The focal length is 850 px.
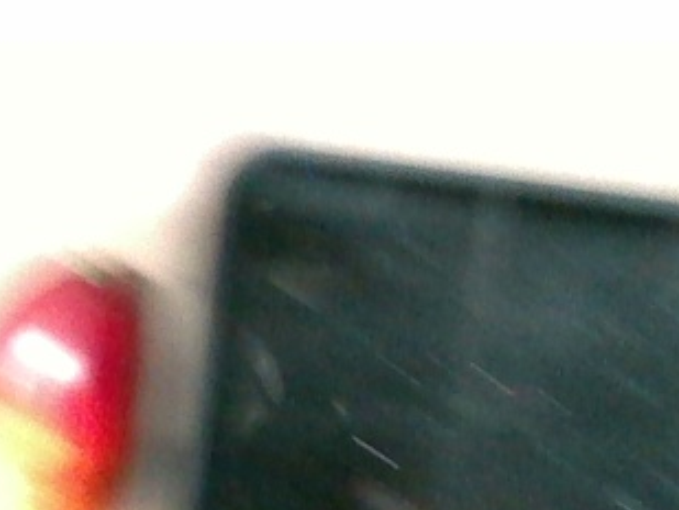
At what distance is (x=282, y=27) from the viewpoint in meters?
0.287

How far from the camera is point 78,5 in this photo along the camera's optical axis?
11.15 inches

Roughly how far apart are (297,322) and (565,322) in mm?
92

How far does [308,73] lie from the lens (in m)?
0.290

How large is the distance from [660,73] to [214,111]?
143 mm

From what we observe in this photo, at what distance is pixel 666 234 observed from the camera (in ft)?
0.995

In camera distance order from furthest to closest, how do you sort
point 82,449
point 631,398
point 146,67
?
point 631,398, point 146,67, point 82,449

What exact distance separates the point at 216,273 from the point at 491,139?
0.337ft

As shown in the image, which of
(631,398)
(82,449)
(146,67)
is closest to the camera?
(82,449)

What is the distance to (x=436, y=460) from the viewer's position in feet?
1.041

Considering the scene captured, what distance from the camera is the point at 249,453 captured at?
315 mm

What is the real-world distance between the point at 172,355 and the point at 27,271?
0.062 meters

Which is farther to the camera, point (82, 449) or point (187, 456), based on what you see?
point (187, 456)

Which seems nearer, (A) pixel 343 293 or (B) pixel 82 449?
(B) pixel 82 449

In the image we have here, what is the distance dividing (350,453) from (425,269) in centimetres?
7.4

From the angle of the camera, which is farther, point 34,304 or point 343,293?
point 343,293

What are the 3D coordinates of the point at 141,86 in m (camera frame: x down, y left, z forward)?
(-0.057, 0.068, 0.289)

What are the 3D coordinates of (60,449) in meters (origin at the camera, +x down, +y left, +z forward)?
(0.061, 0.087, 0.255)

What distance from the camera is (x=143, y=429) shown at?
312 mm

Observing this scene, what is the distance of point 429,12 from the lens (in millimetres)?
287

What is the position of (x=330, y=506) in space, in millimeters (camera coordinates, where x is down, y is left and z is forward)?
(96, 3, 320)

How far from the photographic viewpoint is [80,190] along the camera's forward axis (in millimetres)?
295

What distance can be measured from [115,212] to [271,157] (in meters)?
0.058
